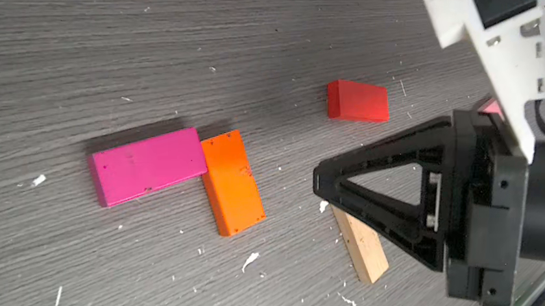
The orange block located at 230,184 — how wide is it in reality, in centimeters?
~3.1 centimetres
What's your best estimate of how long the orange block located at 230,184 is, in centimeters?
~5.9 centimetres
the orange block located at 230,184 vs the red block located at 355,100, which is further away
the red block
